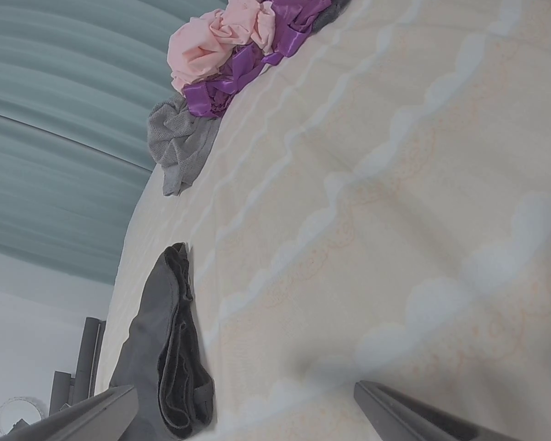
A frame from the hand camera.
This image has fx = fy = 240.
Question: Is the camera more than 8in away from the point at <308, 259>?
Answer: no

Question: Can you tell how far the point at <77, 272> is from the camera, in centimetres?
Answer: ~202.5cm

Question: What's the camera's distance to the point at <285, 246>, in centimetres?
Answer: ~15.2cm

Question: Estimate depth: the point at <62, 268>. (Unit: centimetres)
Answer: ~192.4cm

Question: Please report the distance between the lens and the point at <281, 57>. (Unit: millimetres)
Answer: ~298mm

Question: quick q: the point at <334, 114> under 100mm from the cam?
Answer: no

